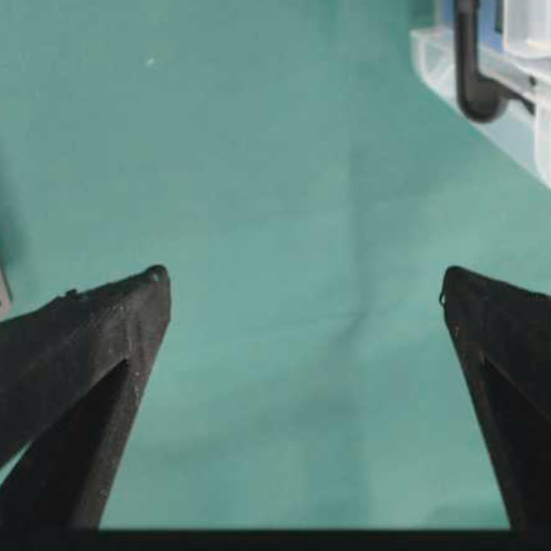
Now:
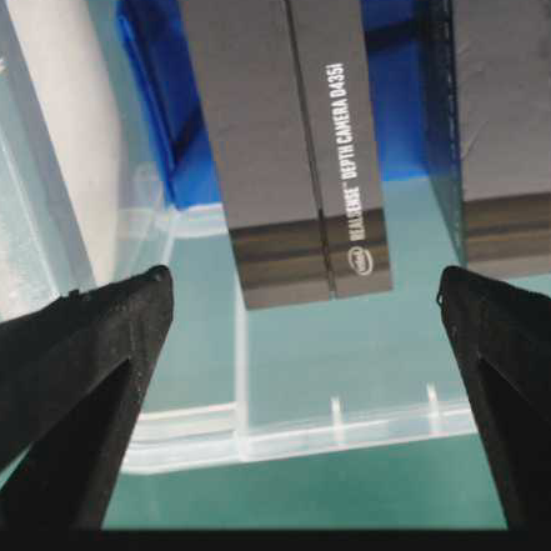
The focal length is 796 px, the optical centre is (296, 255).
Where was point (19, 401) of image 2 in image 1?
on the gripper
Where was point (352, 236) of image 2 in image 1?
out of view
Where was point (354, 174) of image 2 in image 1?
out of view
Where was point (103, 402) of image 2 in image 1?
on the gripper
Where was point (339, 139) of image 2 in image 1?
out of view
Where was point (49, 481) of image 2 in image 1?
on the gripper
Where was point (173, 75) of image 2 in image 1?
out of view
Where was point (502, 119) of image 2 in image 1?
out of view
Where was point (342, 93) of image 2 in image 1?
out of view
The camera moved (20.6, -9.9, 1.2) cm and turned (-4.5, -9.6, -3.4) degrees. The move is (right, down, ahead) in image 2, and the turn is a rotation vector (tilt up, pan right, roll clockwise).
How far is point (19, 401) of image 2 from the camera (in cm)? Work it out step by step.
Match in image 1: it moves with the camera, so can't triangulate
Depth ≈ 9.7 cm
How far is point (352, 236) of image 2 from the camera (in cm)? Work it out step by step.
Match in image 1: out of view, so can't triangulate
Depth ≈ 26.5 cm
